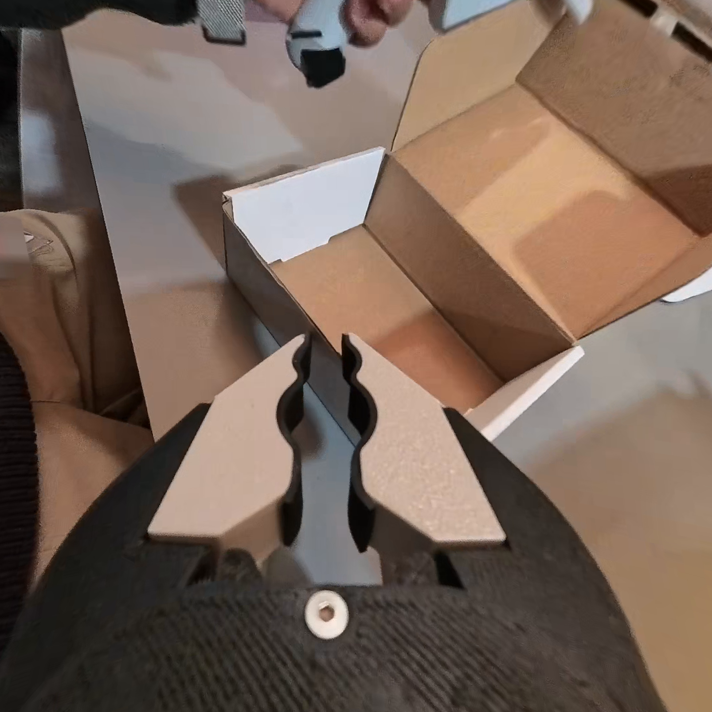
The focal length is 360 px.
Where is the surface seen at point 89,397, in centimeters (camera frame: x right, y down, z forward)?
(-21.1, 3.2, 26.4)

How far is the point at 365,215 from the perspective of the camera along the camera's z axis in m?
0.247

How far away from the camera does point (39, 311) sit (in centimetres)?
23.8

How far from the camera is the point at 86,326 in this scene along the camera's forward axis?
26.0 cm

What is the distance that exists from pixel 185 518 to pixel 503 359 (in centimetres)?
19.1

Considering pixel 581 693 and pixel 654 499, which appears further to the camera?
pixel 654 499

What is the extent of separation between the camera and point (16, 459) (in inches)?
7.02

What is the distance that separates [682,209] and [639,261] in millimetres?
40

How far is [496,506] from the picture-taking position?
0.231 ft

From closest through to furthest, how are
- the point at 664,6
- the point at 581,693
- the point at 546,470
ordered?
the point at 581,693 < the point at 546,470 < the point at 664,6

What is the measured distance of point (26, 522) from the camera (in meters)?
0.173

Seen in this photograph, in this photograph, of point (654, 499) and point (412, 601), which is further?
point (654, 499)

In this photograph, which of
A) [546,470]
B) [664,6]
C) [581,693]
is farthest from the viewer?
[664,6]

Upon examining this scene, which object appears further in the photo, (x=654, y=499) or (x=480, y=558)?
(x=654, y=499)

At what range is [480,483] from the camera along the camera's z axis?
0.247ft

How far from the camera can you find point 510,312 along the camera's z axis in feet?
0.642

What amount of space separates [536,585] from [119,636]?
0.062 meters

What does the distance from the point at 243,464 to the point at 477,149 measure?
0.225 m

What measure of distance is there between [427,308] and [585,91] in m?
0.140

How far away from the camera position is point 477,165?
217 mm

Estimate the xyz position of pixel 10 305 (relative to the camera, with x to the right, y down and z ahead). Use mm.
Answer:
(-238, -35, 228)

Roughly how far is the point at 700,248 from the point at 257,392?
0.228 meters

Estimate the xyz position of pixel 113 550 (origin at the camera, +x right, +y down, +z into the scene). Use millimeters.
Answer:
(-42, 33, 57)
